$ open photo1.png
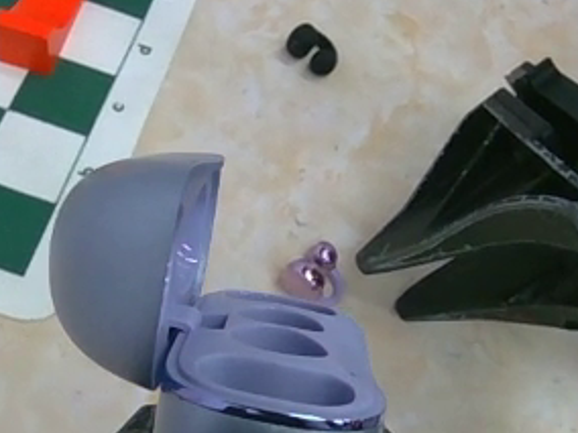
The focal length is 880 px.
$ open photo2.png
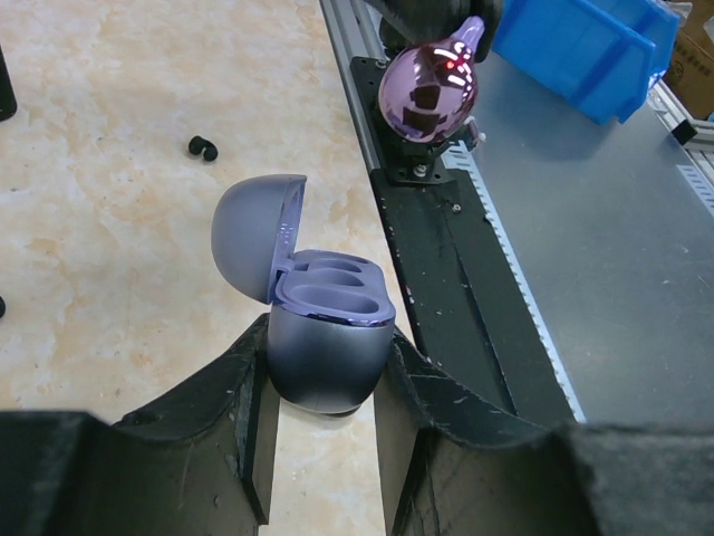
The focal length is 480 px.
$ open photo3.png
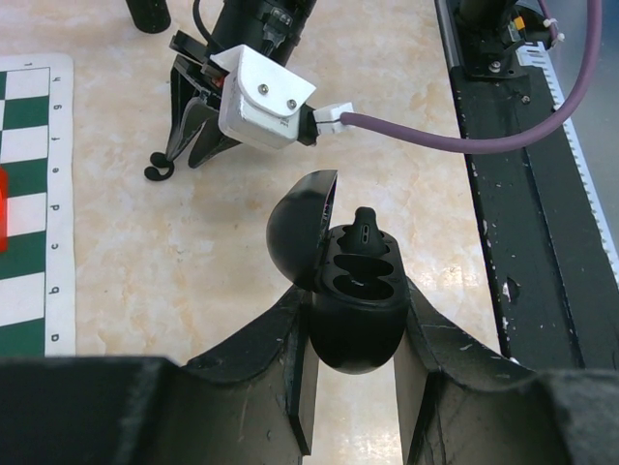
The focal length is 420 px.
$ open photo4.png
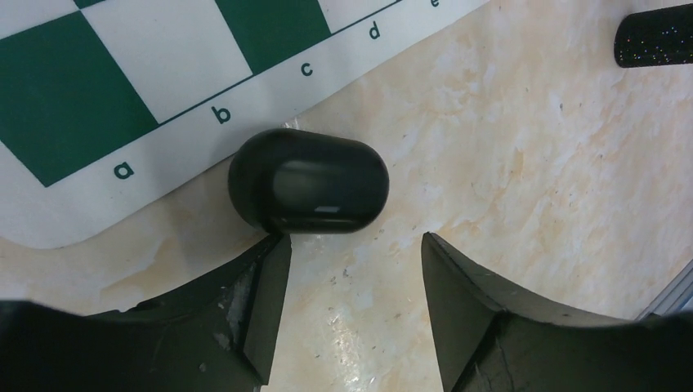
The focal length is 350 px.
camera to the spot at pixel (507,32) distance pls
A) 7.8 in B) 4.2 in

A)

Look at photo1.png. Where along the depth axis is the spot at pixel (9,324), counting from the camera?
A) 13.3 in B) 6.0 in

A)

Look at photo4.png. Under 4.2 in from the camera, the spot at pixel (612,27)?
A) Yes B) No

B)

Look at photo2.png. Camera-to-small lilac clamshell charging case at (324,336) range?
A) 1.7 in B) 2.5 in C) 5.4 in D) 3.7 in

D)

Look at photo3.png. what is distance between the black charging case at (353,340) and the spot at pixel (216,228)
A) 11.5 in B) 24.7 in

A)

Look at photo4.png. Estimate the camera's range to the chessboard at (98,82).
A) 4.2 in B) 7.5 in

A)

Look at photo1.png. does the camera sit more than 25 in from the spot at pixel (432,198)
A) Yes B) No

B)

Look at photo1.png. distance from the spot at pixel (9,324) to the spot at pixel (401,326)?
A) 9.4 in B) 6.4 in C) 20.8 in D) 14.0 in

B)

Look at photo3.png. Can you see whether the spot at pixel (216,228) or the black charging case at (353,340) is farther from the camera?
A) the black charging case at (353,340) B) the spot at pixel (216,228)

B)

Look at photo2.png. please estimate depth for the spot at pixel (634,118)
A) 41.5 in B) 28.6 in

B)

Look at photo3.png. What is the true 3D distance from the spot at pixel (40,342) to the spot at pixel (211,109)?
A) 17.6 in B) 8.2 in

B)

